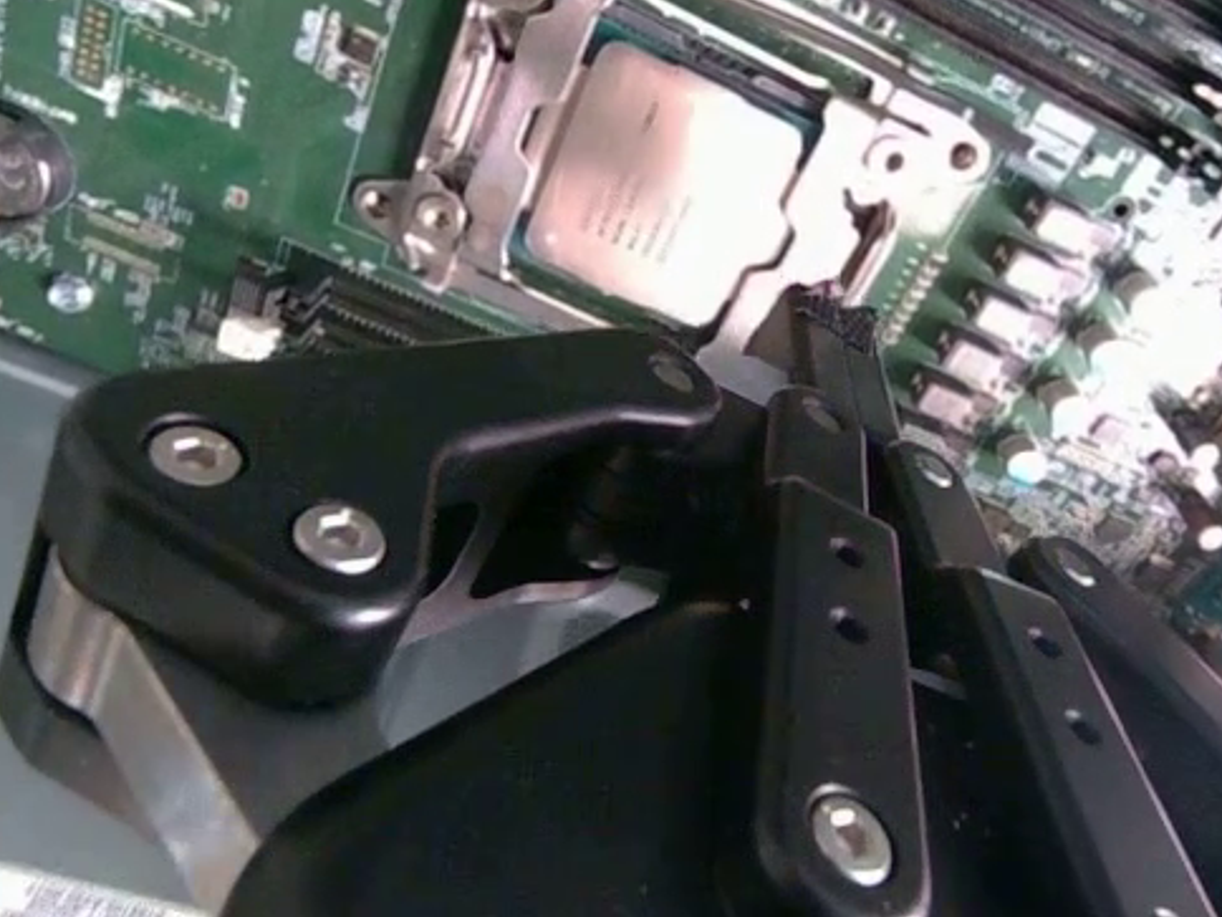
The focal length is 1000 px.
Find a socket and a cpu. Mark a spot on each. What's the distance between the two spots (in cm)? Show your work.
Socket: at (720, 56), depth ≈ 17.1 cm
Cpu: at (667, 167), depth ≈ 17.5 cm
Difference in the image plane ≈ 2.0 cm
Depth difference = 17.5 − 17.1 = 0.4 cm
Total distance = √(difference in the image plane² + depth difference²) = √(2.0² + 0.4²) = 2.0 cm
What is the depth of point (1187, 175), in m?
0.167
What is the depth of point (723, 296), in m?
0.188
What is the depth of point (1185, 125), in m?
0.175
